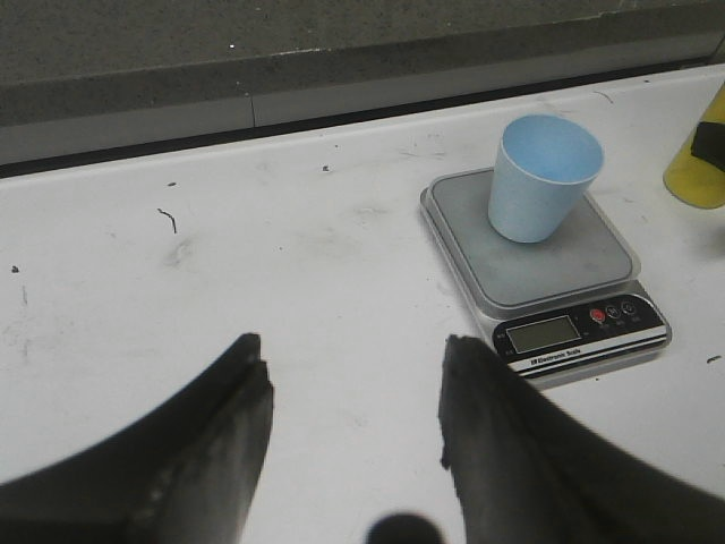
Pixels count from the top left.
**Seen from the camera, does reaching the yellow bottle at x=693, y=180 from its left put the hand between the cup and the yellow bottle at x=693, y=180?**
yes

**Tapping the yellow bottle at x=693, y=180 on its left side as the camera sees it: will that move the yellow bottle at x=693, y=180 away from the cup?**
yes

